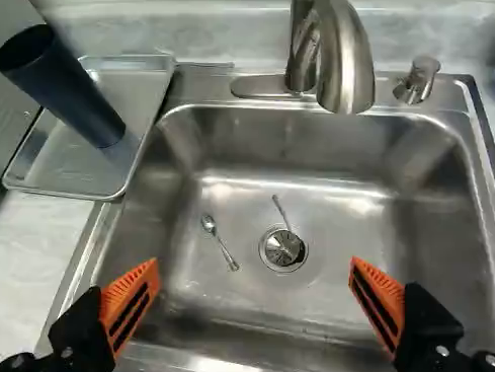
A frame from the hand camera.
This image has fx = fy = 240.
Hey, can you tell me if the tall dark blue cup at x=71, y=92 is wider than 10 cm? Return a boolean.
false
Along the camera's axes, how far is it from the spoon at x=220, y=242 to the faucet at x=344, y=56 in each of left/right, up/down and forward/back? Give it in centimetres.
15.3 cm right, 20.9 cm up, 37.2 cm back
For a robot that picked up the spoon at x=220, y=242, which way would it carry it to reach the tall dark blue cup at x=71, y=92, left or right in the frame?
left
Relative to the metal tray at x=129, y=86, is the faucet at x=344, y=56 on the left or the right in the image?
right
